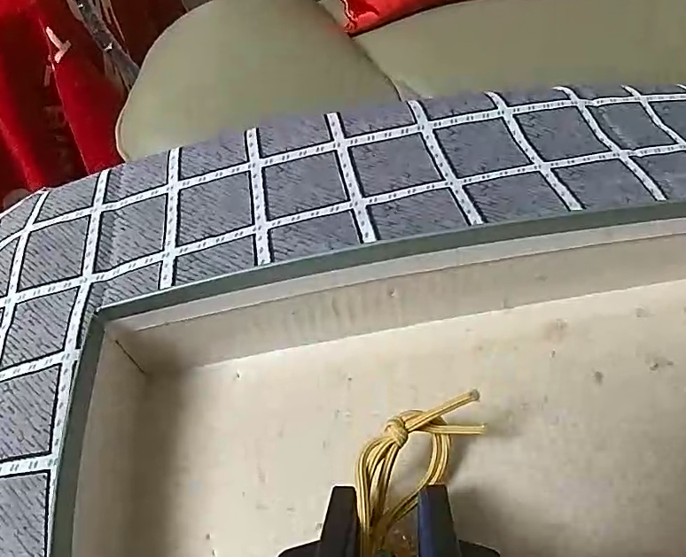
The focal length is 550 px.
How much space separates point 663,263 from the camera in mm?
153

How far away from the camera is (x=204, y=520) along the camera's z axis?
131mm

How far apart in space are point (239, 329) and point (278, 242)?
0.059m

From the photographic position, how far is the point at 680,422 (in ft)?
0.412

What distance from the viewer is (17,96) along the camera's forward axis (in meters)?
0.545

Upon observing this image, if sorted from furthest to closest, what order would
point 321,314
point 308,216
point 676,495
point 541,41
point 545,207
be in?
point 541,41, point 308,216, point 545,207, point 321,314, point 676,495

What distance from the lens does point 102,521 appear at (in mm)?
118

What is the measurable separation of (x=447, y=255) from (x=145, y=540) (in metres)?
0.113

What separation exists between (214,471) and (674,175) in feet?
0.700

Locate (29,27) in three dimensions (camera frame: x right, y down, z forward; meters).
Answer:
(-0.370, -0.308, 0.521)

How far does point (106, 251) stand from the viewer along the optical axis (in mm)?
224

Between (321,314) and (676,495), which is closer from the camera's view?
(676,495)

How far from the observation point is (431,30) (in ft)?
1.864

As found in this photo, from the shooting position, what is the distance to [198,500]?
0.445 feet

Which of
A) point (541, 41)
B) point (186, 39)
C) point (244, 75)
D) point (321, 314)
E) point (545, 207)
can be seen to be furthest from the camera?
point (186, 39)

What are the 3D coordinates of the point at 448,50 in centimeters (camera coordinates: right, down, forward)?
(10.4, -24.0, 52.7)

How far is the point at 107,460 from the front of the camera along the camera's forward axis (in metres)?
0.131

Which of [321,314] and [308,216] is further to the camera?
[308,216]

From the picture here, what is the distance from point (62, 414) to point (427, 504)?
130 millimetres

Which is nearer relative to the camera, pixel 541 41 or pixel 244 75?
pixel 244 75

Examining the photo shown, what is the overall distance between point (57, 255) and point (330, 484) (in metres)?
0.171

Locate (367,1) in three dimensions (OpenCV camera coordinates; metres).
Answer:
(0.023, -0.351, 0.625)

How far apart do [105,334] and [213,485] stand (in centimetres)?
5.3
